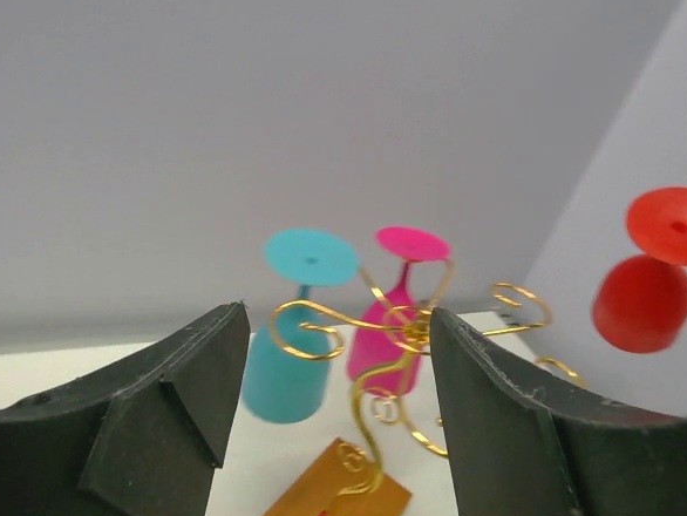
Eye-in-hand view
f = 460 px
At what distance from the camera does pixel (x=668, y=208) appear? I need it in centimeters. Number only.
34.8
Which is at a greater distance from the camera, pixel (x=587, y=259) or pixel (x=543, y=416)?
pixel (x=587, y=259)
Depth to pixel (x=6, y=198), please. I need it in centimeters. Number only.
54.6
